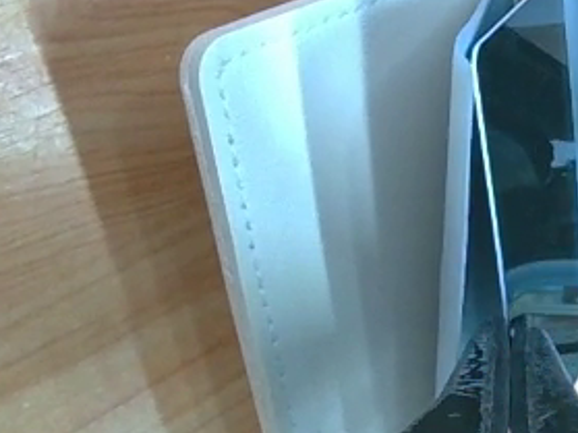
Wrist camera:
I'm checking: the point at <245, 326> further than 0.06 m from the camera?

Yes.

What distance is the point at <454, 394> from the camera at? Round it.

0.11 m.

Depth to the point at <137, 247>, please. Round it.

0.13 m.

